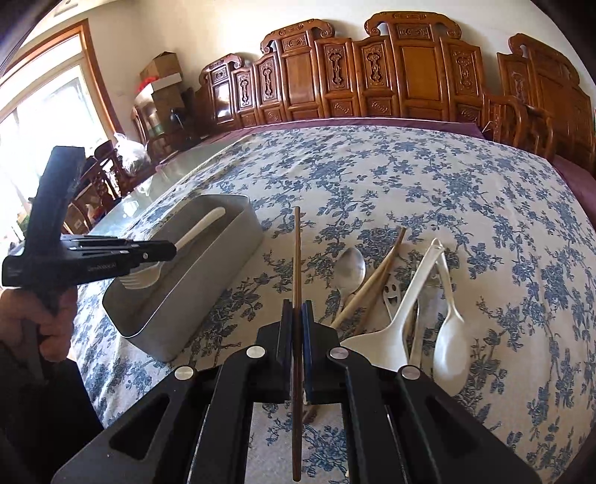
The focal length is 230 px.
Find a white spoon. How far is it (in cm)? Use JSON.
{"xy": [145, 278], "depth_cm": 20.0}
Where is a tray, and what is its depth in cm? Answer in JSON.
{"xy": [158, 318], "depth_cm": 16.5}
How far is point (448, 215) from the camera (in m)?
0.24
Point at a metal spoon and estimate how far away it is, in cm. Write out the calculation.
Position in the image: (350, 267)
Endpoints: (333, 278), (362, 282)
Span in the image = √((362 - 333)² + (282 - 278)²) = 29 px
Physical span ≈ 2.8 cm
Depth = focal length · physical span / span in the image = 230 · 2.8 / 29 = 22.2 cm
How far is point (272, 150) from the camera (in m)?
0.54
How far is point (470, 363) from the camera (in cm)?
12.2
